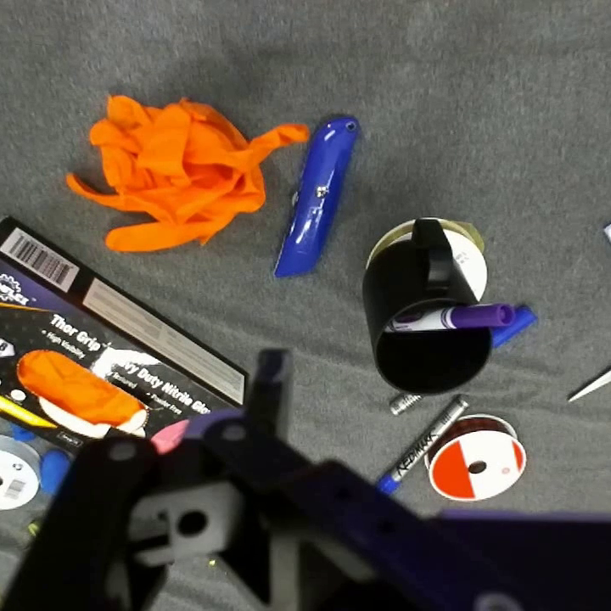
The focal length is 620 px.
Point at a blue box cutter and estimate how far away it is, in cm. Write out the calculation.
Pixel: (318, 199)
Edges: (296, 275), (340, 117)
Span in the image = √((340 − 296)² + (275 − 117)²) = 164 px
Actual span ≈ 13.3 cm
Depth = focal length × actual span ÷ span in the image = 620 × 13.3 ÷ 164 = 50.3 cm
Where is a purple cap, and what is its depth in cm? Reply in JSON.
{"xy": [479, 316], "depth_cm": 39.2}
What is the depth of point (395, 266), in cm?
45.5
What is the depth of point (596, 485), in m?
0.723
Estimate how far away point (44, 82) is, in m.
0.437
